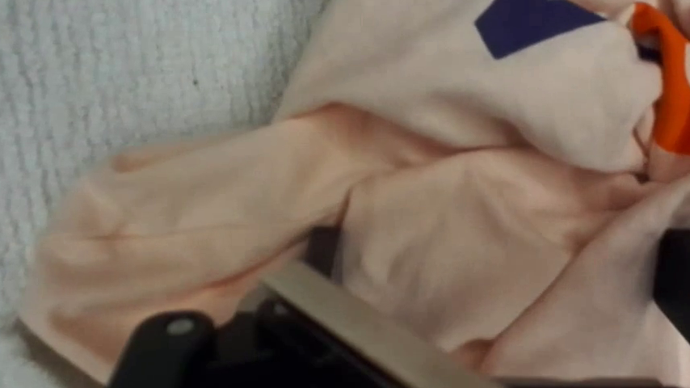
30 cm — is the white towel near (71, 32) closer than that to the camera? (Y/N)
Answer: Y
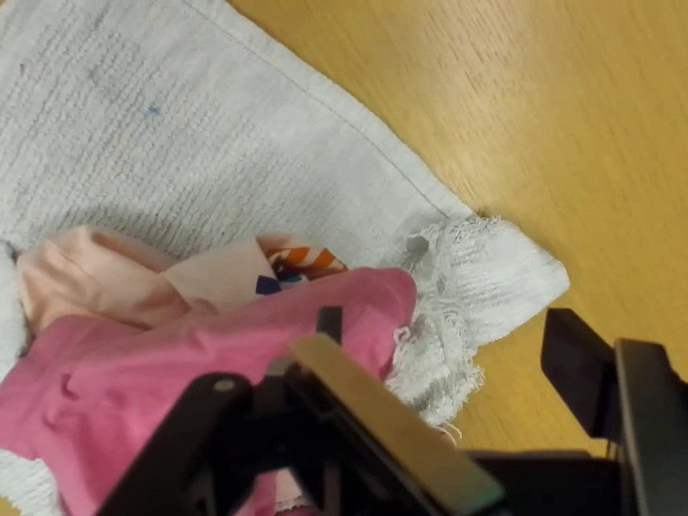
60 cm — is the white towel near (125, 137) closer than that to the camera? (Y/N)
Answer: Y
